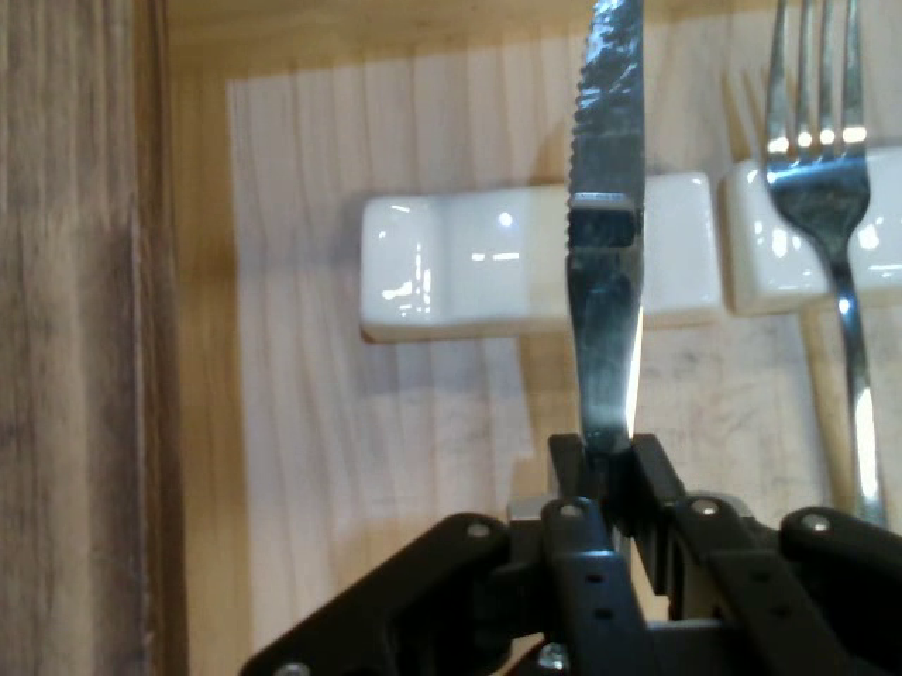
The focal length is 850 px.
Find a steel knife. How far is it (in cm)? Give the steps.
Position in the image: (608, 280)
Opposite edges: (569, 229), (643, 230)
Apparent span = √((643 − 569)² + (230 − 229)²) = 74 px
True span ≈ 1.4 cm
Depth = focal length × true span / apparent span = 850 × 1.4 / 74 = 16.1 cm
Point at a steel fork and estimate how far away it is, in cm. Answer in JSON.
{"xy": [825, 183], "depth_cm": 23.6}
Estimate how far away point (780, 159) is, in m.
0.238
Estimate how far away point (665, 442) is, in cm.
25.4
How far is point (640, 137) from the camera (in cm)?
16.4
